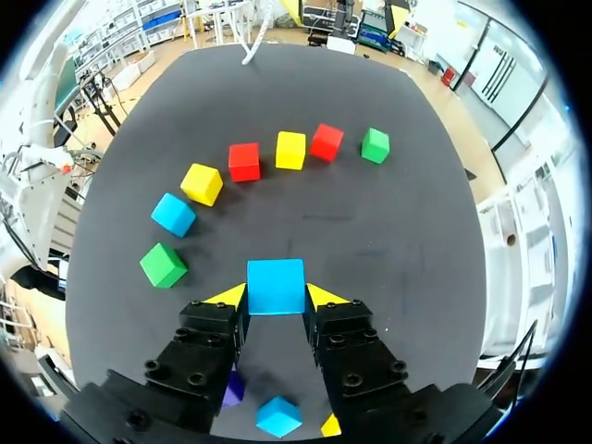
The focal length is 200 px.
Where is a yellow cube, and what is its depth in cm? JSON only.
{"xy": [290, 152], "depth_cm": 19.6}
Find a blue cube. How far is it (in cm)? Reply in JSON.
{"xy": [276, 291], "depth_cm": 9.6}
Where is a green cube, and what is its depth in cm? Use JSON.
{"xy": [375, 145], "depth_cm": 21.1}
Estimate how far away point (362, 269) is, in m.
0.18
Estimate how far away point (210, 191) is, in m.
0.18
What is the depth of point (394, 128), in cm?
26.7
